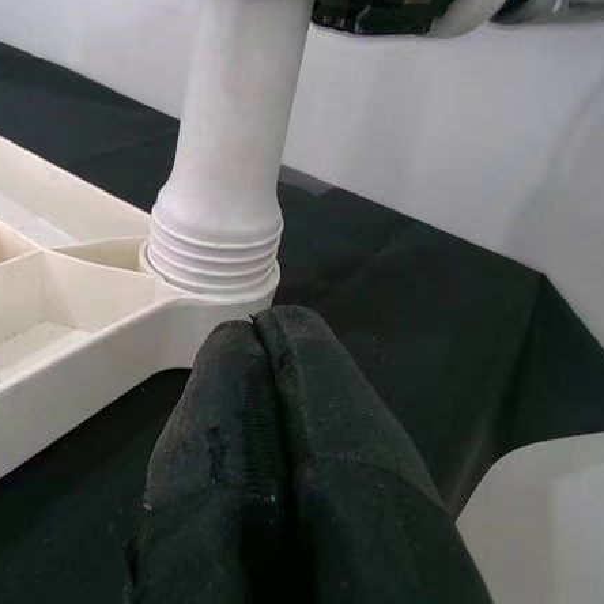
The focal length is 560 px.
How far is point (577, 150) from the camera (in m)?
0.304
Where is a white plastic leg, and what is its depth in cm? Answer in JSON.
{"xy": [215, 229], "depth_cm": 19.3}
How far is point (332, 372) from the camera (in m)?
0.071
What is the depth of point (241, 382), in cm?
7.2
